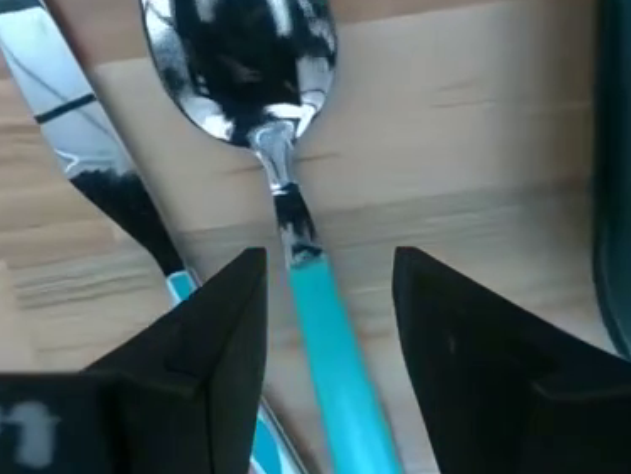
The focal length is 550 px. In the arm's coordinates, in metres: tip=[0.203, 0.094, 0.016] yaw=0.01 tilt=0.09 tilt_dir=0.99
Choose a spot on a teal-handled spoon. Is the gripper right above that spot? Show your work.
Teal-handled spoon: at (233, 29)
Spot straight below the gripper: (322, 222)
Error right in the picture: about -0.021 m
Error up in the picture: about 0.047 m
Picture right, in the arm's axes = (cos(yaw), sin(yaw)) = (cos(0.01), sin(0.01)) = (1.000, 0.010)
Picture up, in the arm's axes = (-sin(yaw), cos(yaw)) = (-0.010, 1.000)
Move = error right * picture right + error up * picture up = -0.021 * (1.000, 0.010) + 0.047 * (-0.010, 1.000) = (-0.021, 0.047) m
Goal = tip + move = (0.203, 0.094) + (-0.021, 0.047) = (0.182, 0.141) m
Length of the move = sqrt((-0.021)^2 + 0.047^2) = 0.051 m
Lined up (within 0.02 m)? 0.051 >= 0.02, so no
